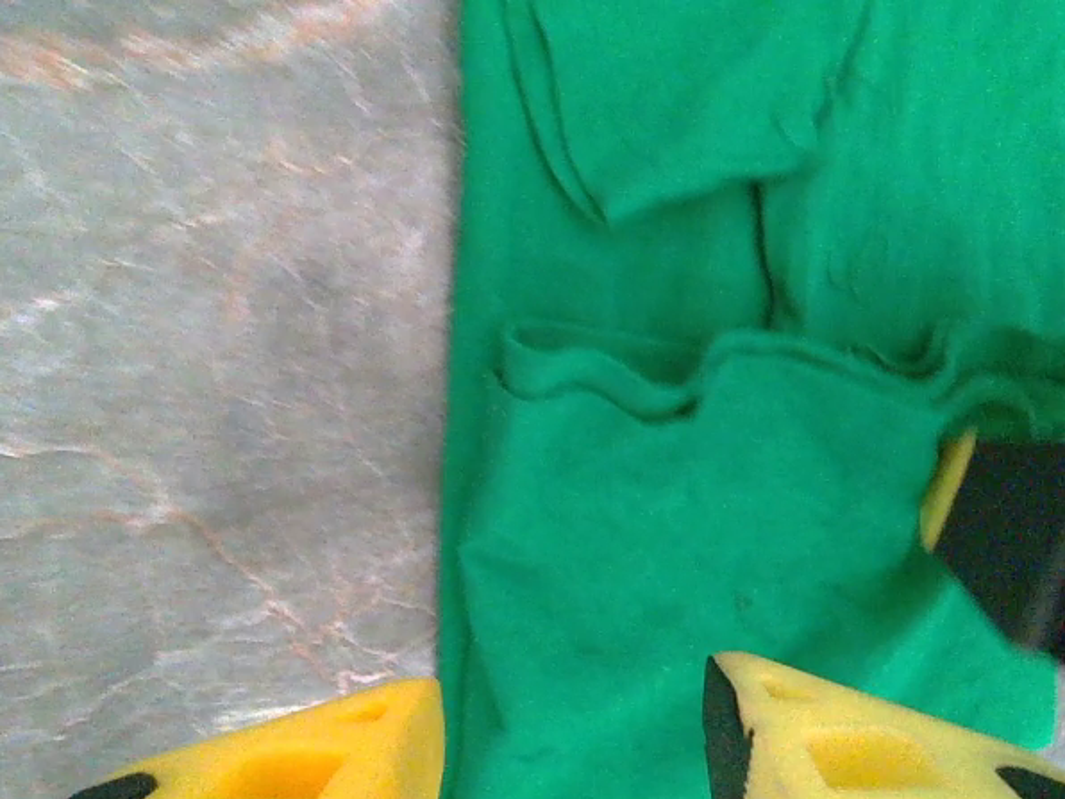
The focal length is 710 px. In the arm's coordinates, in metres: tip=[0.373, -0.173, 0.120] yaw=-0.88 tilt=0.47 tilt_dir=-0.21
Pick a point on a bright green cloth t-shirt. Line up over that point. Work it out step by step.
Bright green cloth t-shirt: pixel (715, 537)
Where the gripper would land: (433, 503)
Error right in the image ≈ 0.074 m
Error up in the image ≈ -0.013 m
Image right, in the arm's axes = (cos(yaw), sin(yaw)) = (cos(-0.88), sin(-0.88)) = (0.637, -0.771)
Image up, in the arm's axes = (-sin(yaw), cos(yaw)) = (0.771, 0.637)
Move = error right × image right + error up × image up = 0.074 × (0.637, -0.771) + (-0.013) × (0.771, 0.637) = (0.037, -0.065) m
New position = tip + move = (0.373, -0.173) + (0.037, -0.065) = (0.410, -0.238) m
Distance to move = √(0.037² + (-0.065)²) = 0.075 m
Lined up to begin with (within 0.02 m)? 0.075 ≥ 0.02, so no
